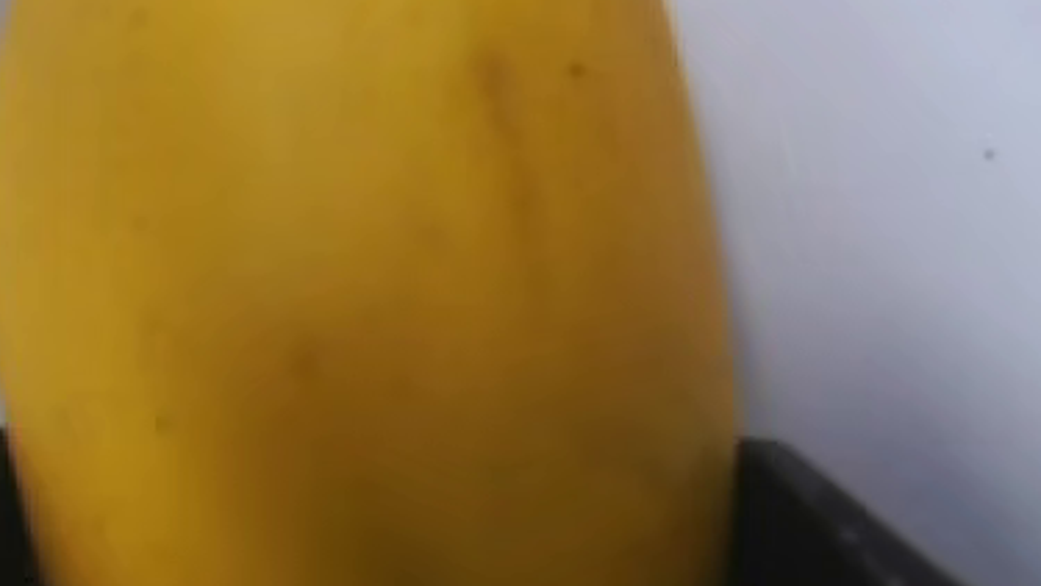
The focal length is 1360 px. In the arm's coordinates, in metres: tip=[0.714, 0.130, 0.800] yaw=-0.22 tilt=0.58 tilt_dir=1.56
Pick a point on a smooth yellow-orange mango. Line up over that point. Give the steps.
Smooth yellow-orange mango: pixel (356, 281)
Going straight down, the gripper lands at: (359, 533)
Error right in the image: about 0.005 m
Error up in the image: about 0.018 m
Image right, in the arm's axes = (cos(yaw), sin(yaw)) = (cos(-0.22), sin(-0.22)) = (0.976, -0.218)
Image up, in the arm's axes = (-sin(yaw), cos(yaw)) = (0.218, 0.976)
Move = error right * image right + error up * image up = 0.005 * (0.976, -0.218) + 0.018 * (0.218, 0.976) = (0.009, 0.016) m
Goal = tip + move = (0.714, 0.130) + (0.009, 0.016) = (0.723, 0.146) m
Length of the move = sqrt(0.009^2 + 0.016^2) = 0.018 m
Lined up to begin with (within 0.02 m)? 0.018 < 0.02, so yes
